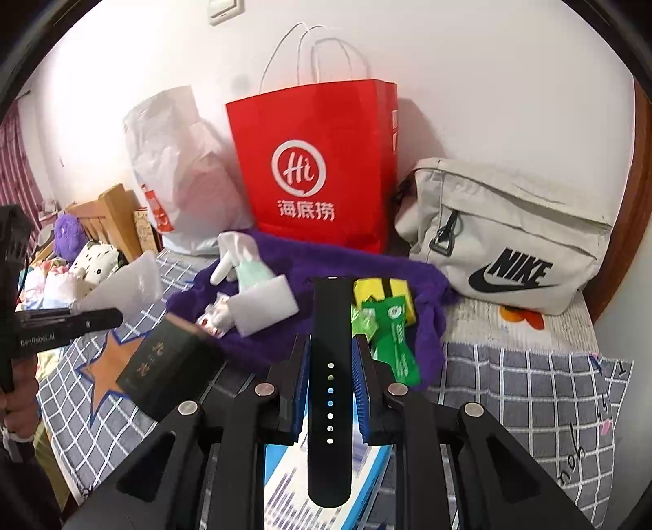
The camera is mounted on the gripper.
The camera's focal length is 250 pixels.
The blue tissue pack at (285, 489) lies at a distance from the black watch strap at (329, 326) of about 133 millimeters.
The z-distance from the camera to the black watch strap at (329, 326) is 126 millimeters.
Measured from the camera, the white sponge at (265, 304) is 297 millimeters away.
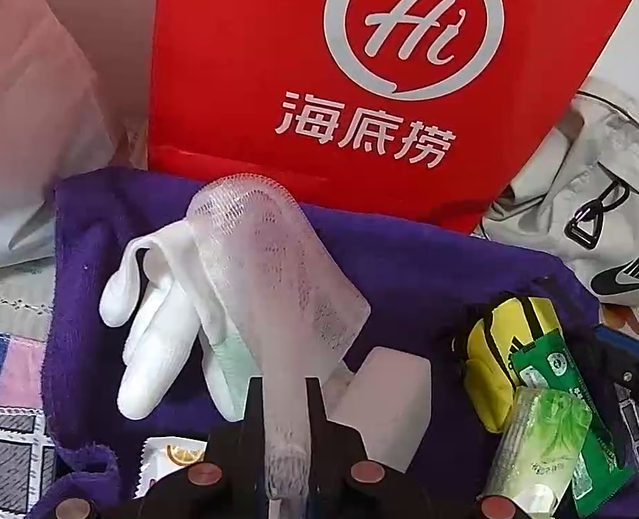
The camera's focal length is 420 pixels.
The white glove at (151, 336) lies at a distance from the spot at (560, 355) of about 259 millimeters.
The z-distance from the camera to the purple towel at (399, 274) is 269 millimeters.
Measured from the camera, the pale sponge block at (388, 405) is 165 millimeters away.
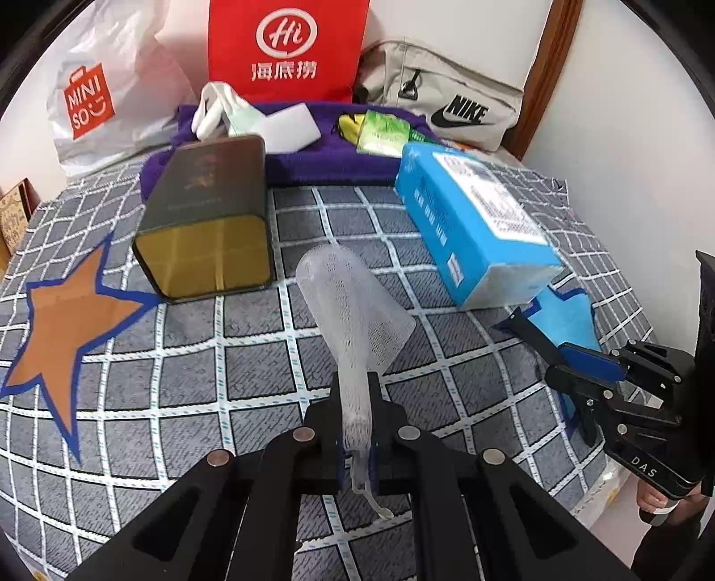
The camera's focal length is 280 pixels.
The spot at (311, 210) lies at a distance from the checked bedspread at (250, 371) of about 147 millimeters.
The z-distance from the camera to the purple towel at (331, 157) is 223 millimeters.
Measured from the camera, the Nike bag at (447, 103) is 349 millimeters away.
